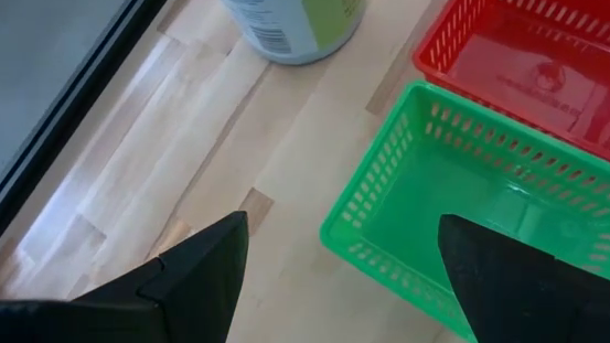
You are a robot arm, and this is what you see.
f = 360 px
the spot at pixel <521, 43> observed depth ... 25.3 centimeters
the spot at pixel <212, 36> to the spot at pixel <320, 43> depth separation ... 5.7 centimeters
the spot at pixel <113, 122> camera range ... 33.0 centimeters
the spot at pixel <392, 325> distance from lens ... 23.5 centimeters
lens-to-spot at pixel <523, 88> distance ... 24.6 centimeters
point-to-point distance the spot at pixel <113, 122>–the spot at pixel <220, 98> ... 10.8 centimeters
